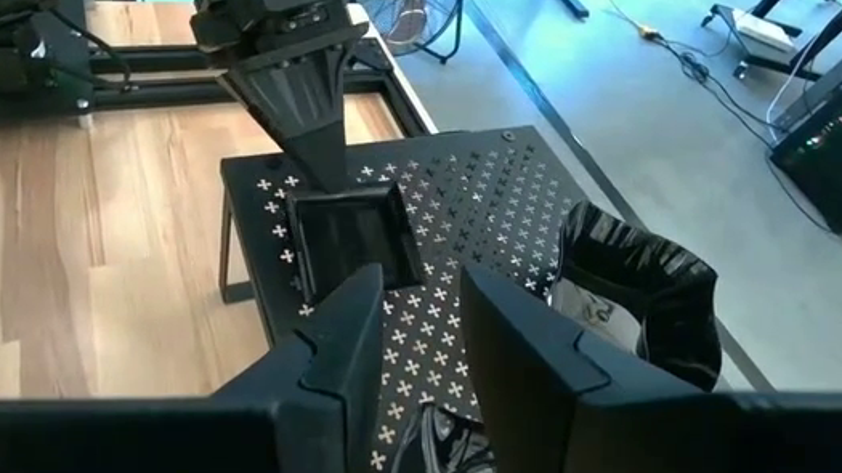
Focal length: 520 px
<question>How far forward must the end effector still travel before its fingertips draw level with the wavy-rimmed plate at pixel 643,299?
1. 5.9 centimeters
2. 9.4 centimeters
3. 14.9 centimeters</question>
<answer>3. 14.9 centimeters</answer>
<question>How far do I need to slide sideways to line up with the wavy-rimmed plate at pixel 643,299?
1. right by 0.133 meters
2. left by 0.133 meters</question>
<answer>1. right by 0.133 meters</answer>
